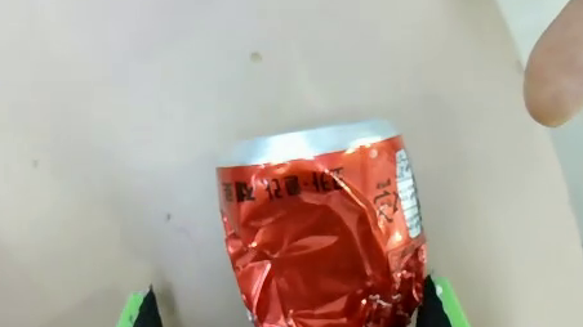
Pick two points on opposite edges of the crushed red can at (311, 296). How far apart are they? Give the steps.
Actual size ~ 4.9 cm
Opposite edges: (246, 308), (425, 277)
Size in pixels = sqrt((425 - 246)**2 + (308 - 277)**2) = 182 px
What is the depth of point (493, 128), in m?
0.160
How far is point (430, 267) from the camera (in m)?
0.159
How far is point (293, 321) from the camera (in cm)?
11.5
